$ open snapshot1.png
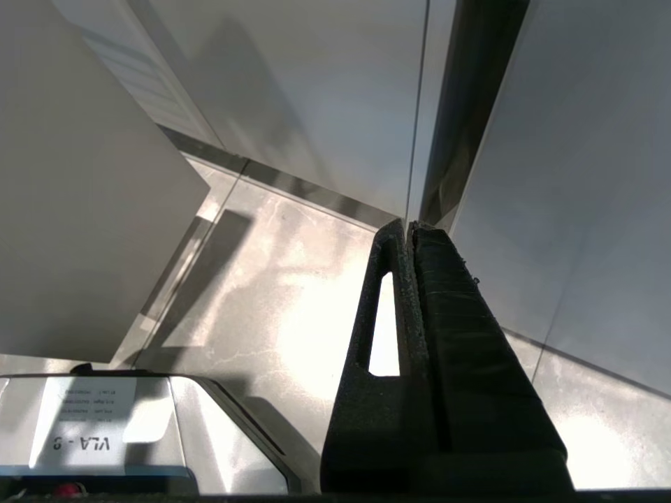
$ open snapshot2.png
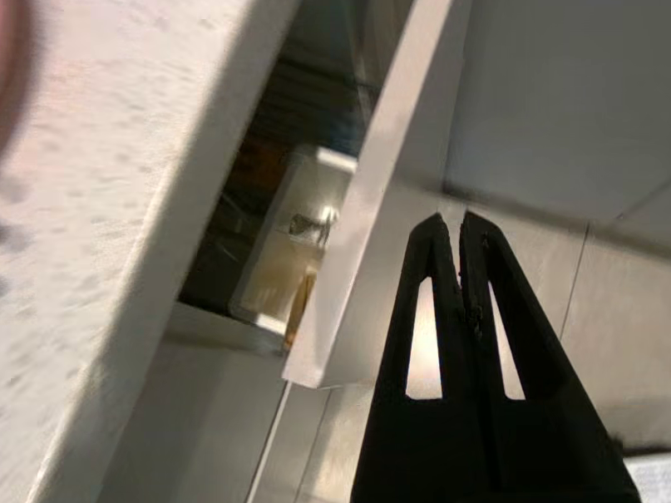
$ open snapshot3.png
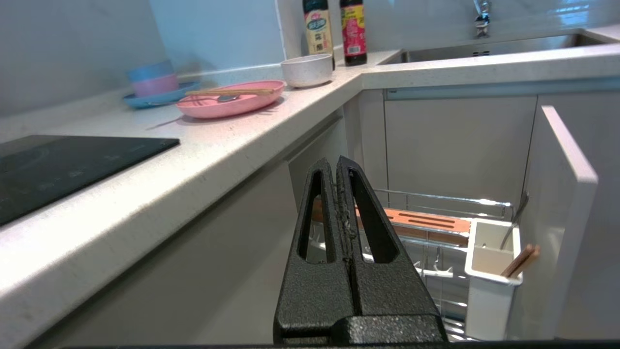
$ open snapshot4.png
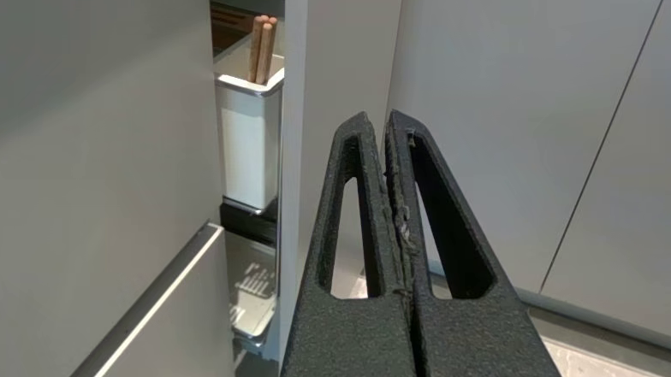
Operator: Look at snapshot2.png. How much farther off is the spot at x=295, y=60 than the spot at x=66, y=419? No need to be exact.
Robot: 364 mm
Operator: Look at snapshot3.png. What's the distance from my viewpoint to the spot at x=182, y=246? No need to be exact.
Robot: 337 mm
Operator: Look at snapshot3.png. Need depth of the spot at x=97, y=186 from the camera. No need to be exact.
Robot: 321 mm
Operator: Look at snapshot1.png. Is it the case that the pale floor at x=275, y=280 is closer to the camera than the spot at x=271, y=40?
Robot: No
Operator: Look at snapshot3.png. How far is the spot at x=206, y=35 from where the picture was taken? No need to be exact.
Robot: 848 mm
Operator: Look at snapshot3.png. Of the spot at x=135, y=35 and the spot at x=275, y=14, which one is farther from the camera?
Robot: The spot at x=135, y=35
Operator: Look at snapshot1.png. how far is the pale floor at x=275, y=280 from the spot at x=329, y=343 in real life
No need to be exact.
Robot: 143 mm
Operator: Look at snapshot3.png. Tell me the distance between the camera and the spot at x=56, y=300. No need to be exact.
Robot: 218 mm
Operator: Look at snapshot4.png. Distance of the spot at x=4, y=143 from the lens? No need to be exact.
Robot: 295 mm
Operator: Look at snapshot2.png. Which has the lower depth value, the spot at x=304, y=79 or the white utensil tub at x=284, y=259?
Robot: The white utensil tub at x=284, y=259
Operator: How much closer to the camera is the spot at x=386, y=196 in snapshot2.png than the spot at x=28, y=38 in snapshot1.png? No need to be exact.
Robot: 102 mm
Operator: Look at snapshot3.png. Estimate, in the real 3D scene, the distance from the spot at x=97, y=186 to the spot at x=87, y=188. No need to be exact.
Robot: 8 mm
